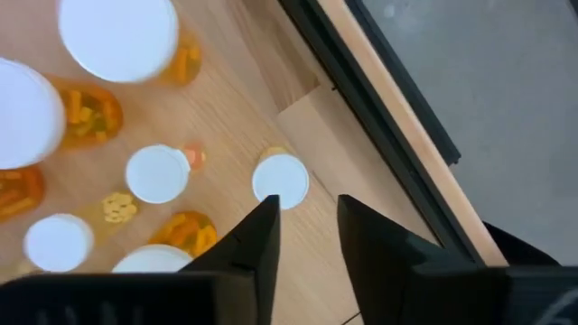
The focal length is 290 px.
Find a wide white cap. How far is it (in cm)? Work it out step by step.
Location: (119, 32)
Edge pixels: (62, 41), (177, 41)
Size in the image = 177 - 62 = 115 px
Actual size ≈ 4.5 cm
Depth = focal length * actual size / size in the image = 290 * 4.5 / 115 = 11.3 cm
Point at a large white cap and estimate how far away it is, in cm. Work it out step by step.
Location: (32, 116)
Edge pixels: (32, 69), (32, 163)
Size in the image = 163 - 69 = 94 px
Actual size ≈ 3.9 cm
Depth = focal length * actual size / size in the image = 290 * 3.9 / 94 = 12.0 cm
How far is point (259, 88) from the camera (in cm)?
23.1
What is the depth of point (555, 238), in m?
1.247
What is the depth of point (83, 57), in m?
0.117
